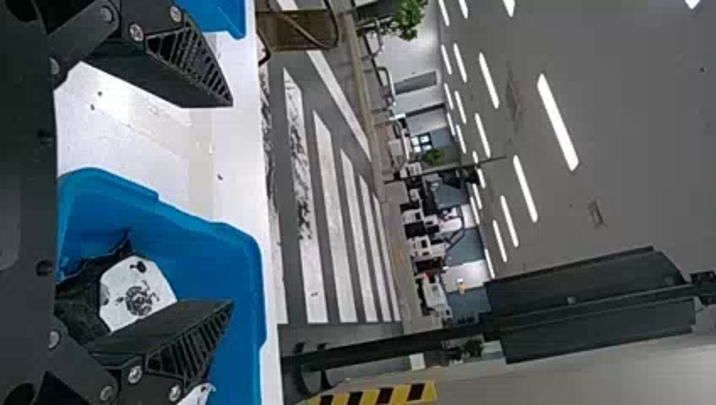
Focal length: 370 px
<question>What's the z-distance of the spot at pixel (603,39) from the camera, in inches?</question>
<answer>It's 121.4 inches away.</answer>
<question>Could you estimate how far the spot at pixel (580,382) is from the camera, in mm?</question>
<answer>It's roughly 1926 millimetres from the lens.</answer>
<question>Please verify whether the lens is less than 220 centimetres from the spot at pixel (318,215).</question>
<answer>No</answer>
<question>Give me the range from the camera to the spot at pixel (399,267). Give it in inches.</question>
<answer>Estimated at 288.3 inches.</answer>
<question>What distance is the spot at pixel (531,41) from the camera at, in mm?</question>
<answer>The camera is 4601 millimetres from the spot at pixel (531,41).</answer>
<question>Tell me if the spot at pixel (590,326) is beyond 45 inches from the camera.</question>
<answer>Yes</answer>
